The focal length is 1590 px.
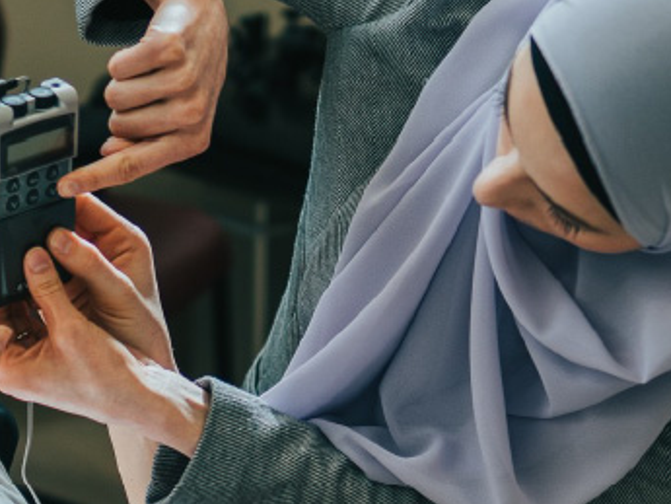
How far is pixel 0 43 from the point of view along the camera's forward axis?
238 cm

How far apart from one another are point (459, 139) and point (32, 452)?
5.01 feet

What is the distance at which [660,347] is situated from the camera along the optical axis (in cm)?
108

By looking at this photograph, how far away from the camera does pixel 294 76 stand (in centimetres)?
264

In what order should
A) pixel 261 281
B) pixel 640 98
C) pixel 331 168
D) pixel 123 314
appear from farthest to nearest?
pixel 261 281 > pixel 331 168 > pixel 123 314 > pixel 640 98

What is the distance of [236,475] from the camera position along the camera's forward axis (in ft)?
3.77

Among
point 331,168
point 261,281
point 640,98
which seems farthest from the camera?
point 261,281

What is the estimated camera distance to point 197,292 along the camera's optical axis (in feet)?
6.85

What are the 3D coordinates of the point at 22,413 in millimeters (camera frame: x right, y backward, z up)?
(-543, -2716, -279)

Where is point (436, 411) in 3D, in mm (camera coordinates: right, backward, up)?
(79, -1253, -125)

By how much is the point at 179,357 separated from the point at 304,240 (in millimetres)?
1163

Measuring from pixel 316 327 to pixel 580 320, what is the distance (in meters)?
0.27

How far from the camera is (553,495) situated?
3.89 ft

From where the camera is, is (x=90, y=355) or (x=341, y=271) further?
(x=341, y=271)

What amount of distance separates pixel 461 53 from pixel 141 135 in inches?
10.1

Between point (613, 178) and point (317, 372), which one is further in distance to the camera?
point (317, 372)

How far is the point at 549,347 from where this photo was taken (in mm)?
1155

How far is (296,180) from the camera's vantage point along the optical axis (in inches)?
95.7

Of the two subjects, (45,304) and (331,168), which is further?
(331,168)

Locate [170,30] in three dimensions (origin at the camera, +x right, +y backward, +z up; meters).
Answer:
(-0.12, -1.17, 0.16)

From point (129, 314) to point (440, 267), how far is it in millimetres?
247

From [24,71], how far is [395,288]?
1754 millimetres

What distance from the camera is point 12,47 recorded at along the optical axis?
2.87 m
